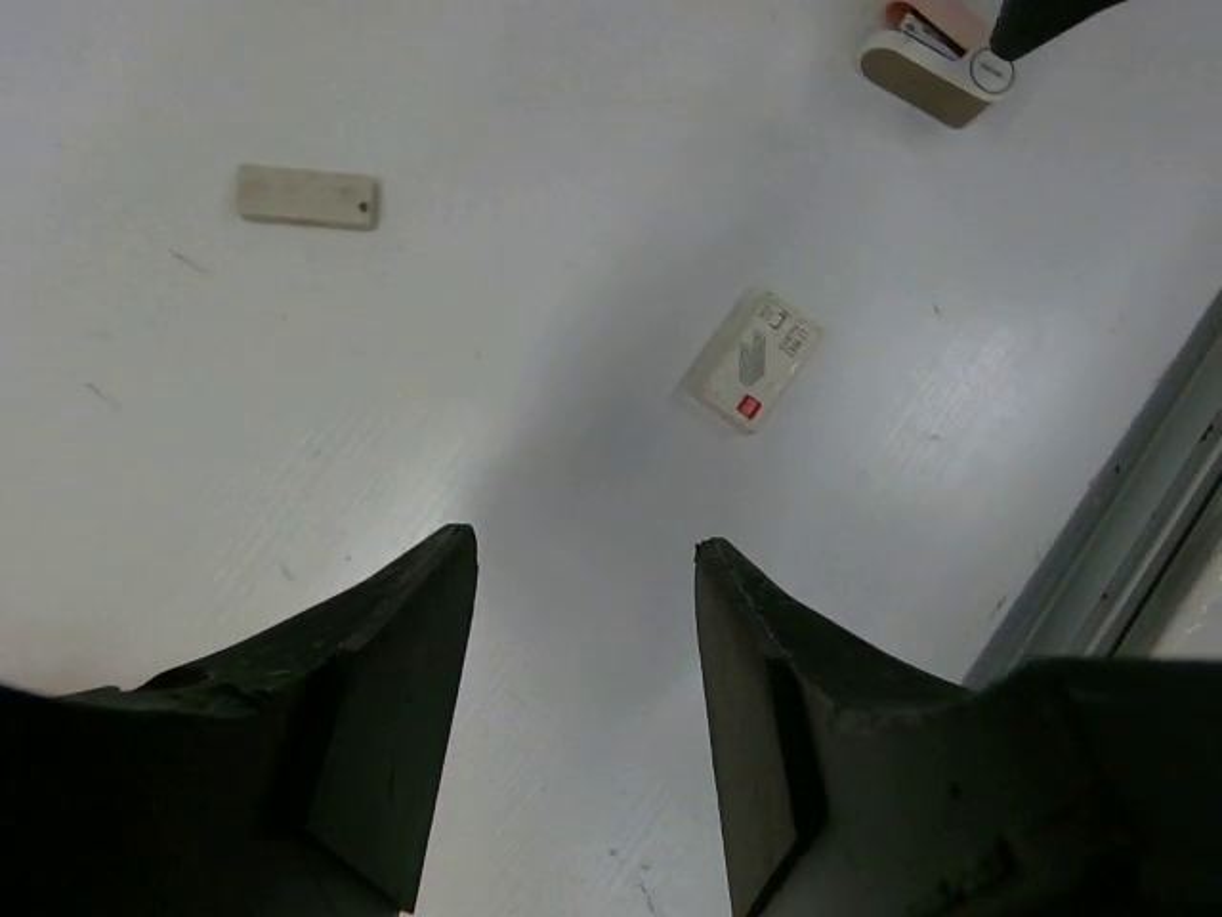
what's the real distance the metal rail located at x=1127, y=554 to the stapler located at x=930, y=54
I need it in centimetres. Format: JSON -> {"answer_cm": 24.7}
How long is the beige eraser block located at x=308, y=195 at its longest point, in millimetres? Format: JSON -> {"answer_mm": 57}
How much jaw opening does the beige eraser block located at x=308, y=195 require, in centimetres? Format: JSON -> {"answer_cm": 2.2}
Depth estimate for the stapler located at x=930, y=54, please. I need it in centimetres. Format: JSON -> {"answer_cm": 31.7}
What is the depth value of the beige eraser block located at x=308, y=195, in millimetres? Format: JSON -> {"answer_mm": 304}
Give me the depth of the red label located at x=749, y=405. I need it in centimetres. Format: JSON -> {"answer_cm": 31.7}
